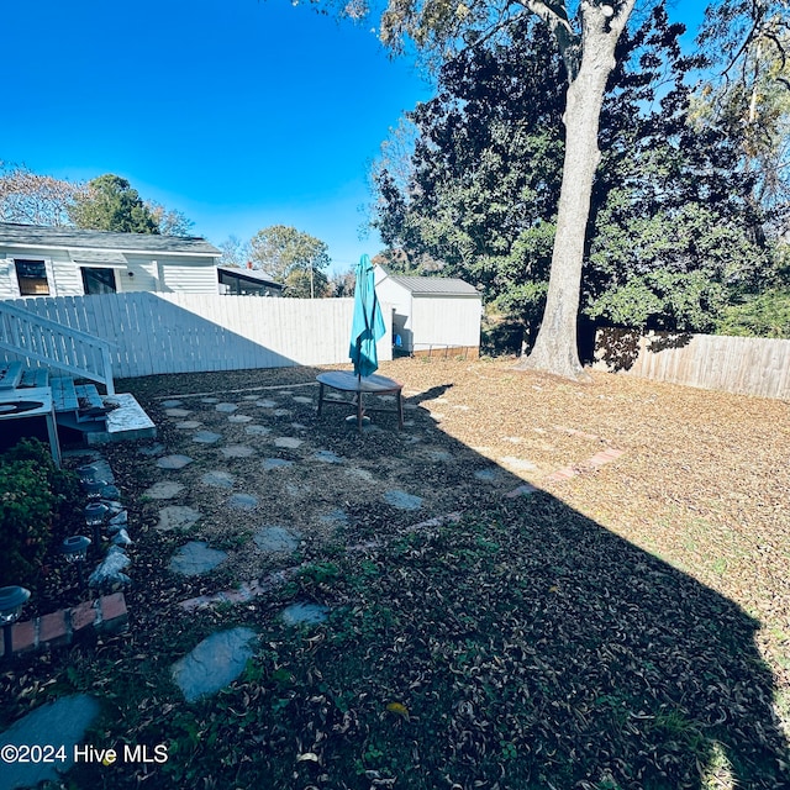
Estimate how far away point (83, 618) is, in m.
1.900
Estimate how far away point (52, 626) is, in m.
1.811
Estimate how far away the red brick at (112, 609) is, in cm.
194.9
